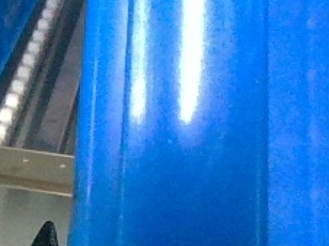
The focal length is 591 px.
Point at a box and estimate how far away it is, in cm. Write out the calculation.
Position in the image: (175, 108)
Edges: (82, 92), (265, 92)
Span in pixels = 265 - 82 = 183 px
Actual span ≈ 2.1 cm
Distance from the camera = focal length · actual span / span in pixels = 591 · 2.1 / 183 = 6.8 cm
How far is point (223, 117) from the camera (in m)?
0.066
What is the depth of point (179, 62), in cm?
6.7
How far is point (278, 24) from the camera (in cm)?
22.6
